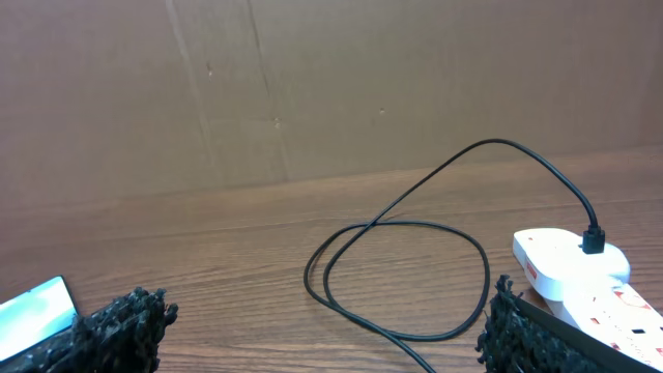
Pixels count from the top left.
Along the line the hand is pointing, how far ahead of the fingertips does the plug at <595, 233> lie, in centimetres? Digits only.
15.4
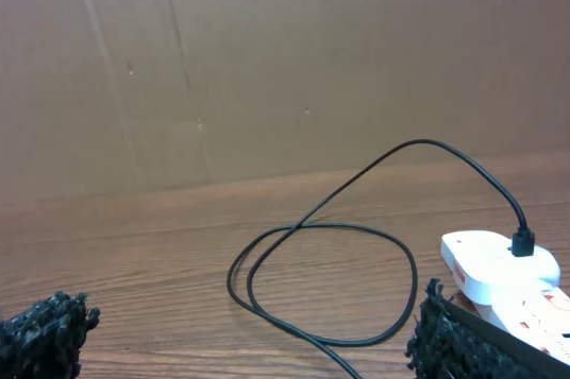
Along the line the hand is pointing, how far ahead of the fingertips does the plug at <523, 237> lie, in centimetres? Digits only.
15.5
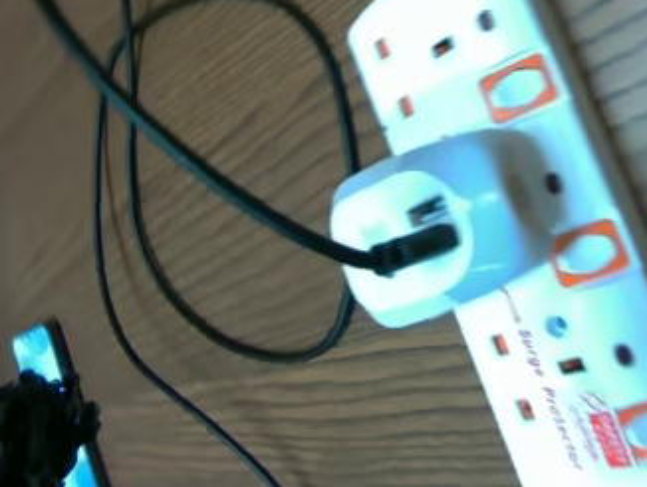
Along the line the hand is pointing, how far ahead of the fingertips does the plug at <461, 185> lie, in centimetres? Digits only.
8.8
